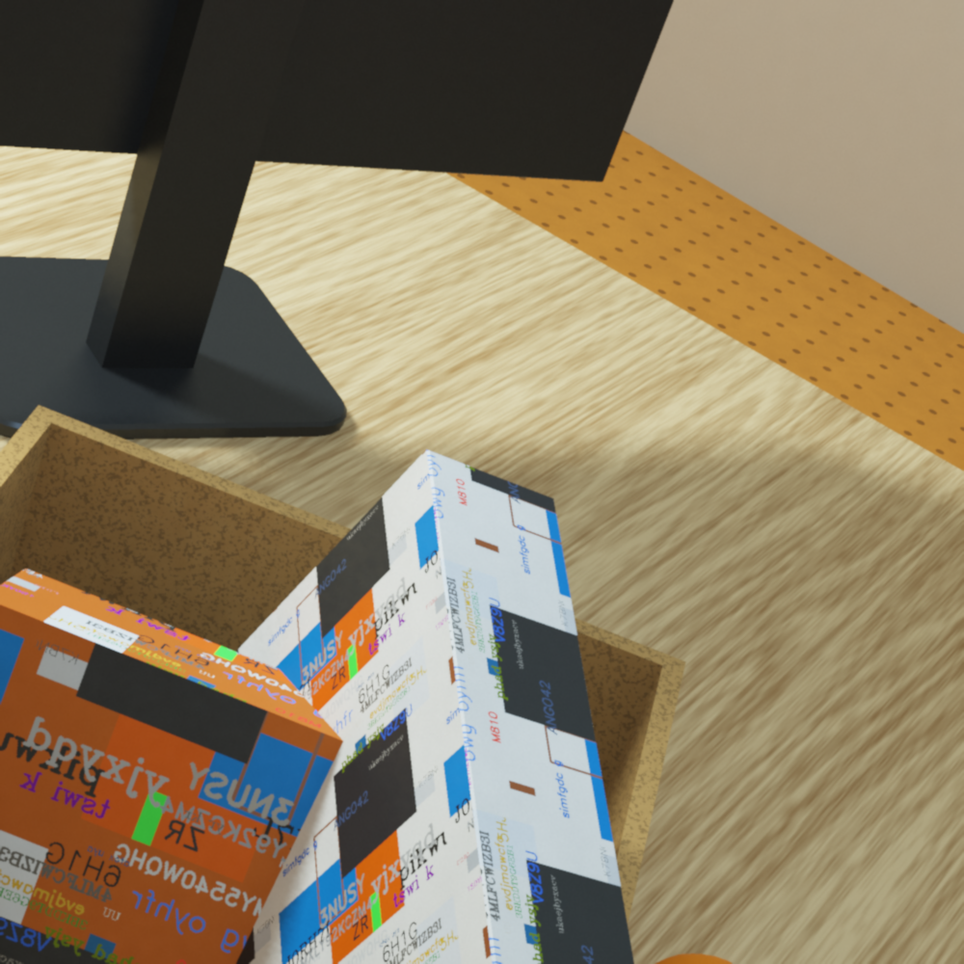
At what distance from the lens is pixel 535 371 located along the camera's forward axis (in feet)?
4.714

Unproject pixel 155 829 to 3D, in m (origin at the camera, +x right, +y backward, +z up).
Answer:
(-0.114, -0.815, -0.122)

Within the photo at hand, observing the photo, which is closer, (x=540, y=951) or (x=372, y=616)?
(x=540, y=951)

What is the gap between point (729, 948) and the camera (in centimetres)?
104.3

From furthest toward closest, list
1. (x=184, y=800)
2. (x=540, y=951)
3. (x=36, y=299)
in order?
(x=36, y=299)
(x=184, y=800)
(x=540, y=951)

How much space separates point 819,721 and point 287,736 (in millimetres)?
478

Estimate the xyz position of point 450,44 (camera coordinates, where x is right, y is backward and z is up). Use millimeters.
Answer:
(-17, -1270, 239)

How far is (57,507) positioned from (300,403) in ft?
0.975

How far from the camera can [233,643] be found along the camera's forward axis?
3.381ft

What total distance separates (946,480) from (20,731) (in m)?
0.826

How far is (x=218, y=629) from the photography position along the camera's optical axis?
102.9 centimetres

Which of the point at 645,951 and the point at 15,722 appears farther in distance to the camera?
the point at 645,951

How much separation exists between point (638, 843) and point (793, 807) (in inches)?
10.95

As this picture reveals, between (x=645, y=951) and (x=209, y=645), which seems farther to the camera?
(x=645, y=951)

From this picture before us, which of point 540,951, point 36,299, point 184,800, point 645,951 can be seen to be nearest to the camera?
point 540,951

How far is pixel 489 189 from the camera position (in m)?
3.333

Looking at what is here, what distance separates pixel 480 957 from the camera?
2.282 ft

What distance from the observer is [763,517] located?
1.378 meters

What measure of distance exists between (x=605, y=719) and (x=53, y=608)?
0.282 m

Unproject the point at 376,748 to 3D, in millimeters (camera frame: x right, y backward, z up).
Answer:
(-36, -786, -90)

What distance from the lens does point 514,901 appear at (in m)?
0.710

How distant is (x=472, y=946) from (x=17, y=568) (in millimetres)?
404

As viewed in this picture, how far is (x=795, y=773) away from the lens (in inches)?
46.12
